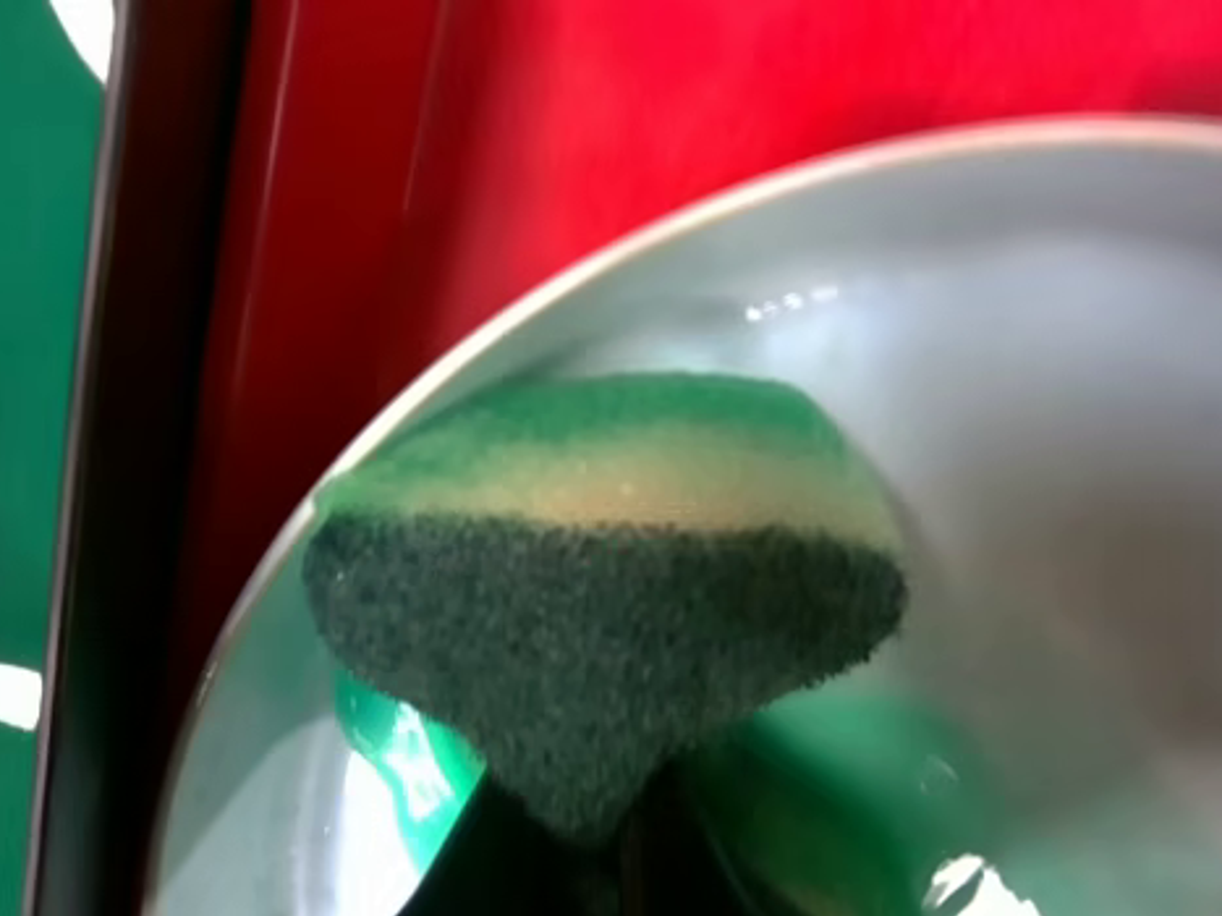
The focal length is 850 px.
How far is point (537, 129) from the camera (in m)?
0.09
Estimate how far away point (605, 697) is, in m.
0.07
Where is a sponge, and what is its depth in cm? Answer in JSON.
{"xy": [600, 553], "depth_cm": 7.0}
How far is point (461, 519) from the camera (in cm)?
7.0
